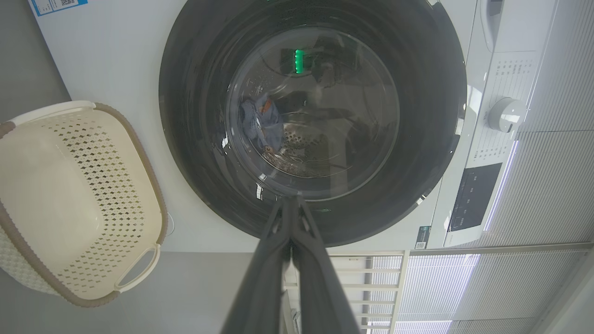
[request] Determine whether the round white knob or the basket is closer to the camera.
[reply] The round white knob.
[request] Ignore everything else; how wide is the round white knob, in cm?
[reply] About 5.8 centimeters.
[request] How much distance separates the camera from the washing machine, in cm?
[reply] About 39.7 centimeters.
